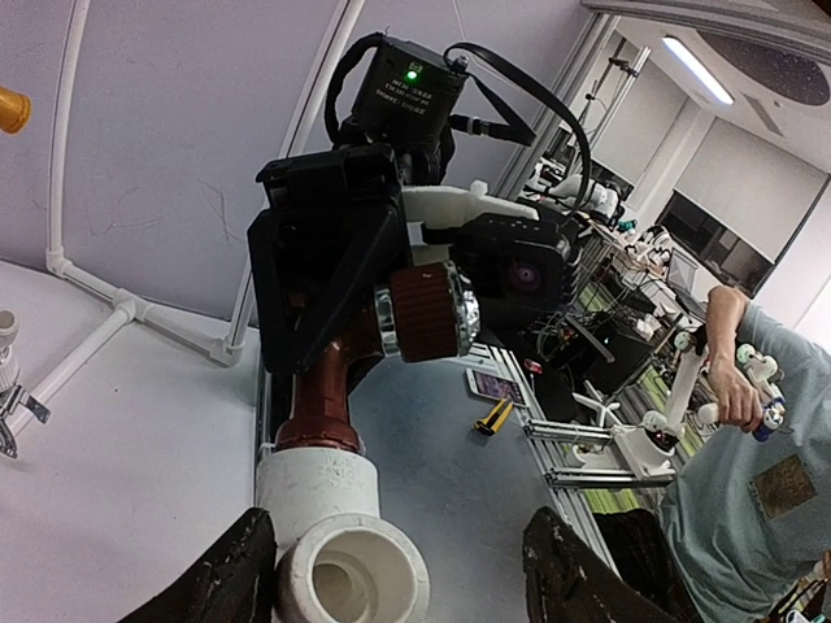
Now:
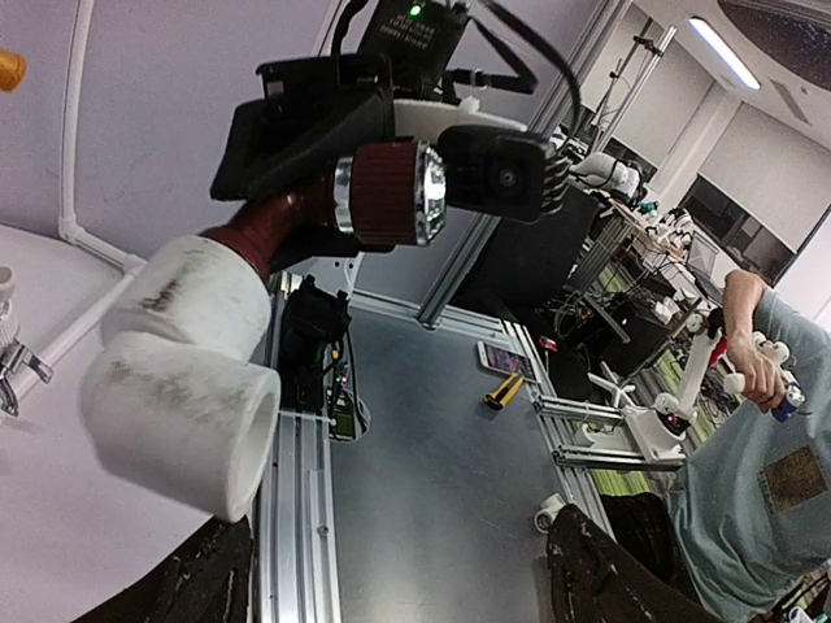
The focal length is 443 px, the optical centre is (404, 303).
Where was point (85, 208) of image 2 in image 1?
[72, 241]
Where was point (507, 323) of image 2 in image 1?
[493, 349]
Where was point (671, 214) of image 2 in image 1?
[650, 232]
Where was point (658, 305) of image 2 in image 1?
[640, 322]
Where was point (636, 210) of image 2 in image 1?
[615, 230]
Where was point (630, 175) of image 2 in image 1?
[609, 196]
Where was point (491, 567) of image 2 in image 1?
[491, 591]
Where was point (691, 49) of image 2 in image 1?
[665, 68]
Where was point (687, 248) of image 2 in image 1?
[666, 265]
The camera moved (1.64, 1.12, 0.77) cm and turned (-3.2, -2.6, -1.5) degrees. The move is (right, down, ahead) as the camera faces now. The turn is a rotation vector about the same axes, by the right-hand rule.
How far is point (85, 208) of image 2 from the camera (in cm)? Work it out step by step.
Match in image 1: (72, 241)
Lens distortion: too large to triangulate
Estimated depth ~ 61.3 cm
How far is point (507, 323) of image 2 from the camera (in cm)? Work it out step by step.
Match in image 1: (493, 349)
Lens distortion: small
Corrected for the turn = (493, 349) rotated by (3.2, 2.6, 1.5) degrees = (513, 327)
Parallax in x = 513 - 507 = 6 px, too small to triangulate
Estimated depth ~ 102.3 cm
